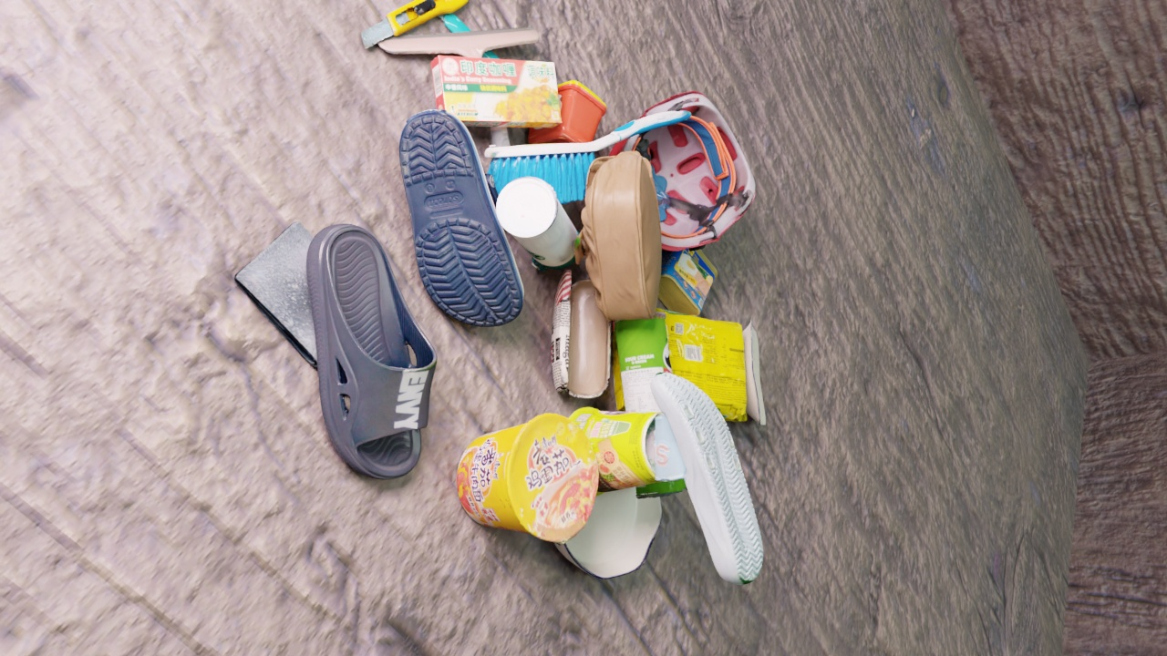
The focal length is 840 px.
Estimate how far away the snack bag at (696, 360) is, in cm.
121.4
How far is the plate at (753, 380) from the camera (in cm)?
134.3
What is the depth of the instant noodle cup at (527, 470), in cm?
94.6
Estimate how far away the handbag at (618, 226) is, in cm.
102.9
